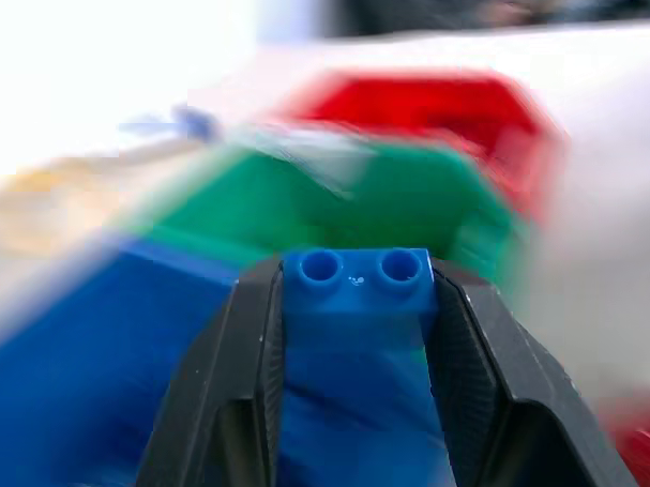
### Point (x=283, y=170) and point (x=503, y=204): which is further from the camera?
point (x=283, y=170)

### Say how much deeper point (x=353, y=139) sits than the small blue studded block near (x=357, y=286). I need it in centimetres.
15.0

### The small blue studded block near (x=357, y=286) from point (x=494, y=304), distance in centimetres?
2.7

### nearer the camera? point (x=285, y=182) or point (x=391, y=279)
point (x=391, y=279)

